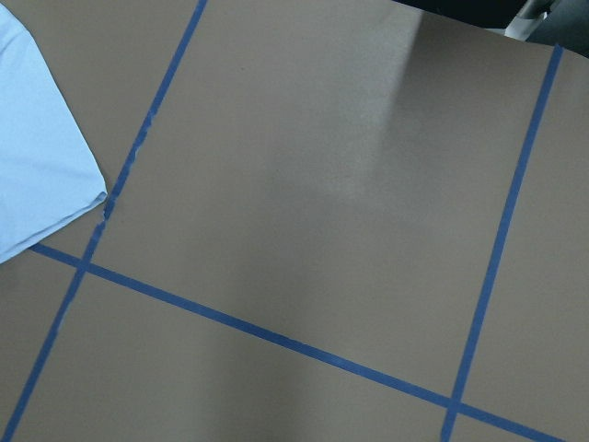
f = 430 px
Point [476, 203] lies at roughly 0.451 m from the camera.
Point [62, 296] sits 0.442 m from the camera.
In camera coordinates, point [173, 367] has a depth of 0.427 m.
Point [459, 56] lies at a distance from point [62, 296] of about 0.505 m.
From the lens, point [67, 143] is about 0.473 m away.
